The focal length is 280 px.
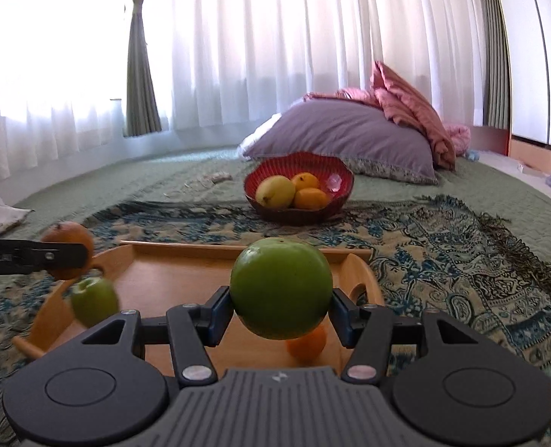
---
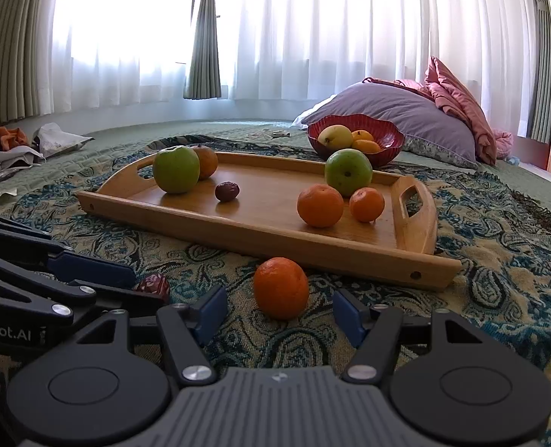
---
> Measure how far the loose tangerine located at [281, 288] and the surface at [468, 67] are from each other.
approx 1809 mm
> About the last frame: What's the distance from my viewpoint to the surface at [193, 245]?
It's about 226 mm away.
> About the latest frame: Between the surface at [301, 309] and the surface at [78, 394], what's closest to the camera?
It looks like the surface at [78, 394] is nearer.
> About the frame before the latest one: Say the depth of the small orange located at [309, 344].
It's 207 mm away.
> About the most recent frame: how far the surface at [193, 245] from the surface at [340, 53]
Somewhere around 1656 mm.
